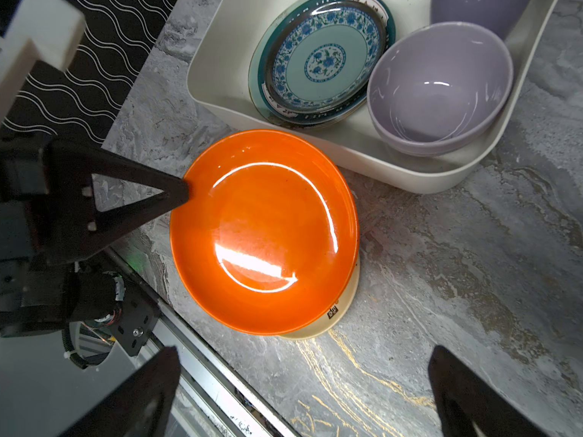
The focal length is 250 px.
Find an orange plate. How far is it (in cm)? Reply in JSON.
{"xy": [264, 229], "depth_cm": 21.9}
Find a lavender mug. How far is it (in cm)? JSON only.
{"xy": [494, 11], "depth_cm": 21.9}
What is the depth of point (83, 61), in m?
0.498
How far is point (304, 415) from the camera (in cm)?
26.6
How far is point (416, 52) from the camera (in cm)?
25.2
